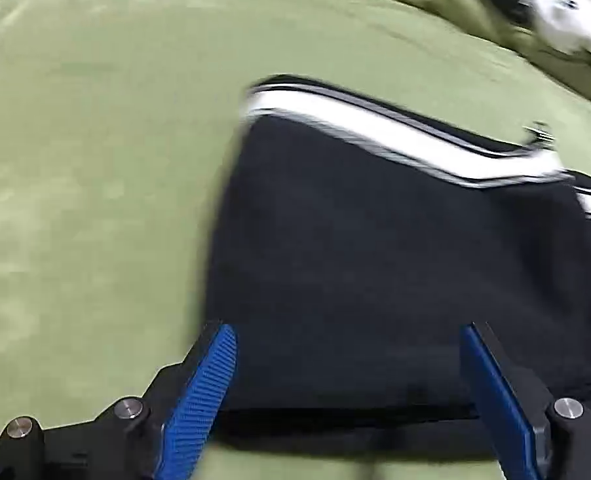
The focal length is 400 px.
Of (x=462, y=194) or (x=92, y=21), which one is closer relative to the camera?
(x=462, y=194)

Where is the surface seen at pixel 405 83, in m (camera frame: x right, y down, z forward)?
(0.124, -0.181, 0.428)

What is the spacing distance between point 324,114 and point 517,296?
17.0 centimetres

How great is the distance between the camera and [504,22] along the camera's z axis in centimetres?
67.2

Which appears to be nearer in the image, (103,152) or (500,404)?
(500,404)

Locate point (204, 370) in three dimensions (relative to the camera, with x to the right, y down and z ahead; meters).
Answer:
(-0.023, 0.032, 0.096)

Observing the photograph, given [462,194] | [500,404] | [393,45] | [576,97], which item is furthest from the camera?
[576,97]

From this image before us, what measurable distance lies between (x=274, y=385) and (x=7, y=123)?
288mm

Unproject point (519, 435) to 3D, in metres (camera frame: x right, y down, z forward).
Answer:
(0.043, 0.040, 0.065)

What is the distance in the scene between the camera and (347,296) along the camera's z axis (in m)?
0.18

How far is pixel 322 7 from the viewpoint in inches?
22.62

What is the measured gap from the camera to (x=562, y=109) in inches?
21.01

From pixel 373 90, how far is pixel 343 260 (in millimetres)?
265

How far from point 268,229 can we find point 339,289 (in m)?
0.05

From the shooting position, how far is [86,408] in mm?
144

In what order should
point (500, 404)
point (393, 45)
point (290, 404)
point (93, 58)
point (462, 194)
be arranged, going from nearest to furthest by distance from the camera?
point (500, 404), point (290, 404), point (462, 194), point (93, 58), point (393, 45)

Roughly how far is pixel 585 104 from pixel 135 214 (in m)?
0.80

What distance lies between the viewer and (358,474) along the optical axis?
15.0 cm

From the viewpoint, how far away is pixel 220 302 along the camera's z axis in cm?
17.5

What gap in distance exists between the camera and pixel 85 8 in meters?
0.43

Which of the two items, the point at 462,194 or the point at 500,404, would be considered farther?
the point at 462,194

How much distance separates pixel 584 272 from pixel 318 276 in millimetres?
179

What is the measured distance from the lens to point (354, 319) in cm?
17.6
